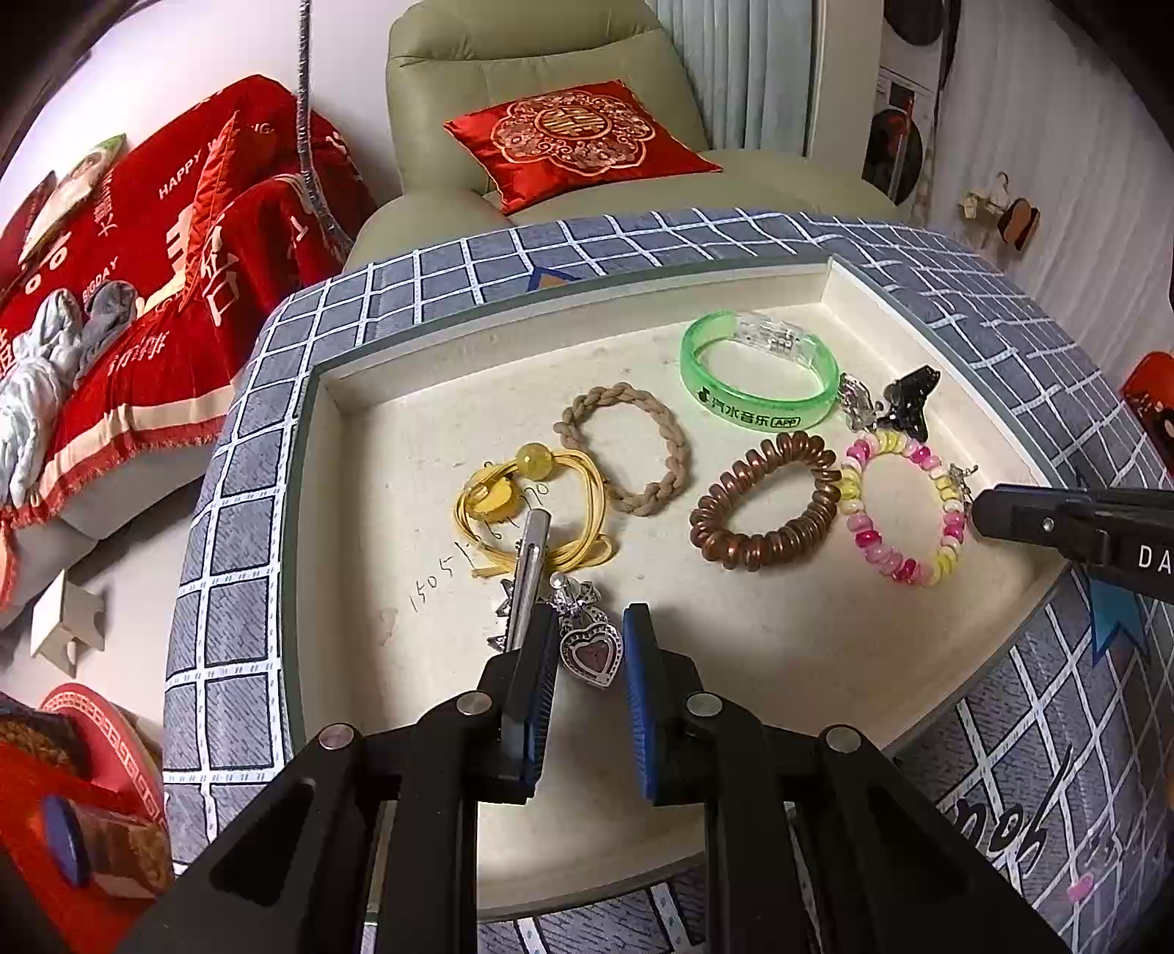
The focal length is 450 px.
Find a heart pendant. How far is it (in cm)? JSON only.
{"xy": [593, 650], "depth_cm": 12.5}
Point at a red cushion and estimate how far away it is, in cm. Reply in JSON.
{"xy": [552, 144], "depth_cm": 61.0}
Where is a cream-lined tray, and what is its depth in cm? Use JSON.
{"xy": [389, 624], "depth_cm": 13.6}
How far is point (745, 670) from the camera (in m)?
0.123
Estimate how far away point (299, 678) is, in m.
0.099
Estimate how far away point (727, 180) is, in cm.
62.8
